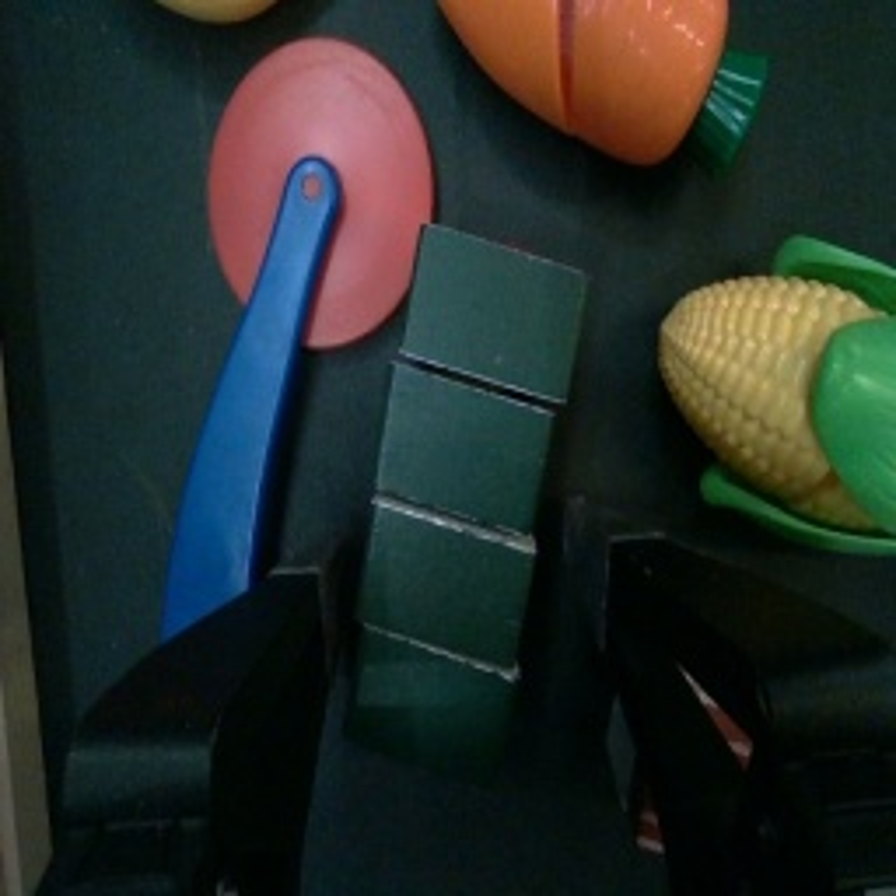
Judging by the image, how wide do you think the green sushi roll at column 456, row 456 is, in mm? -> It measures about 34 millimeters.
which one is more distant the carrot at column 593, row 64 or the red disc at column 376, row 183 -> The red disc, I'd say.
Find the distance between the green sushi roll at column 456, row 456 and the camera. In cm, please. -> Roughly 11.6 centimeters.
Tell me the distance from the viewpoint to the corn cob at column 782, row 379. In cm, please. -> About 11.0 centimeters from the camera.
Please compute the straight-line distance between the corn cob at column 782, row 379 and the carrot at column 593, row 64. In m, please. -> I get 0.063 meters.
